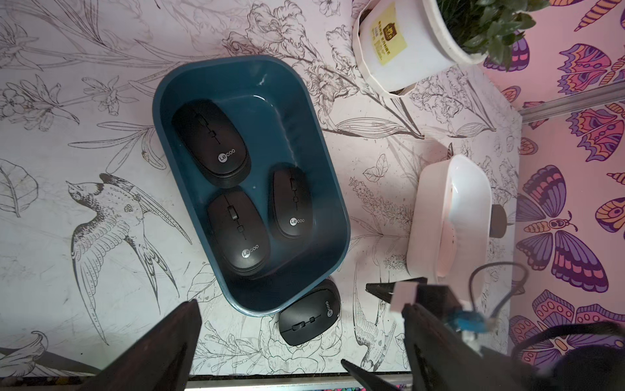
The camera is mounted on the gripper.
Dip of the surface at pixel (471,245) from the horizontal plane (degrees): 86
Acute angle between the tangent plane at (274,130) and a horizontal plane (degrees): 6
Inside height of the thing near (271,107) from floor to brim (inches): 2.6
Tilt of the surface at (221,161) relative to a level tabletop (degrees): 9
